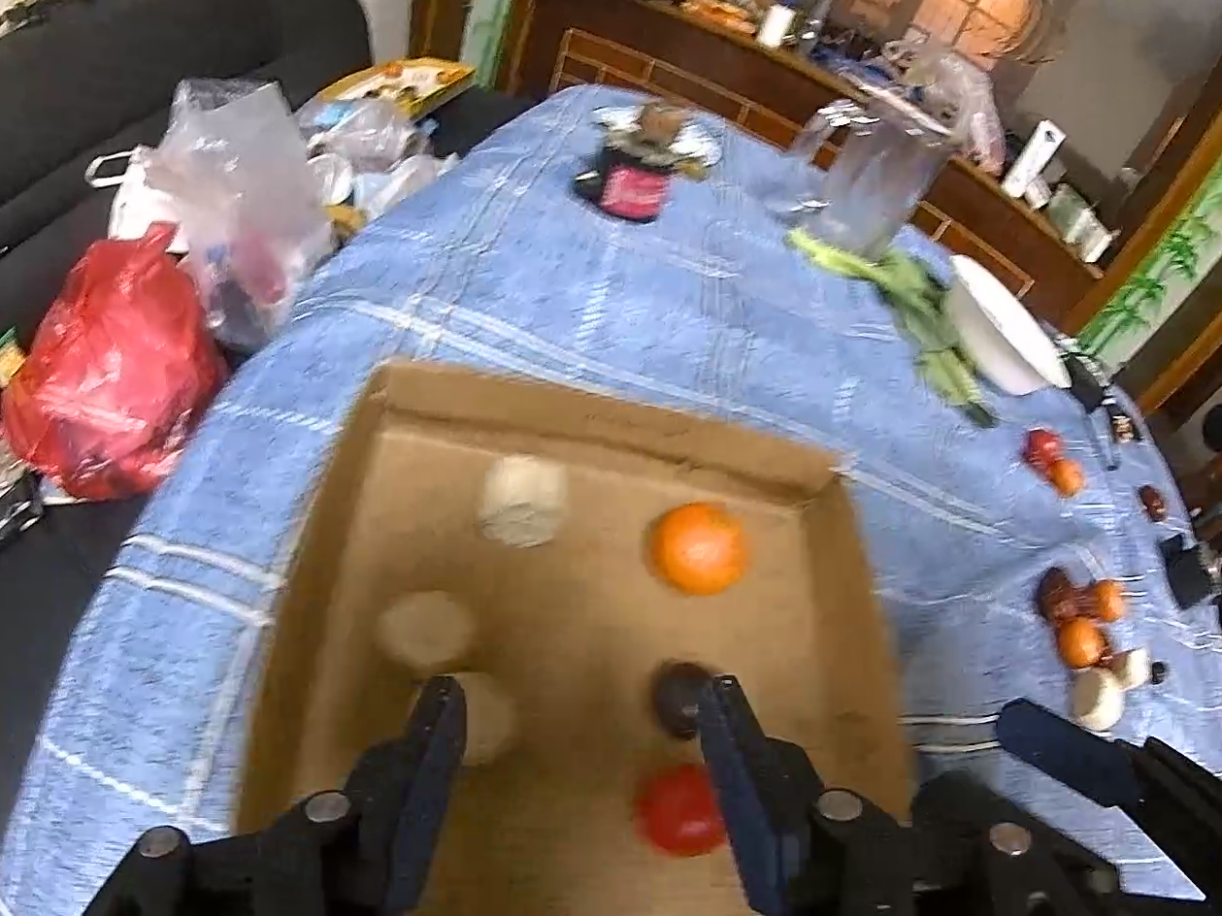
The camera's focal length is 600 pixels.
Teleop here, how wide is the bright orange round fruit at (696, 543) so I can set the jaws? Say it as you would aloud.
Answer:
four centimetres
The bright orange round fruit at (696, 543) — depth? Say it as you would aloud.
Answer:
twenty-two centimetres
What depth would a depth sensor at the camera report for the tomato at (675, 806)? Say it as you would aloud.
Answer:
sixteen centimetres
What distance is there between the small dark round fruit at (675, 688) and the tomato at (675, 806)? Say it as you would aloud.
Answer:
four centimetres
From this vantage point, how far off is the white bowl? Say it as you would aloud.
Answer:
thirty-six centimetres
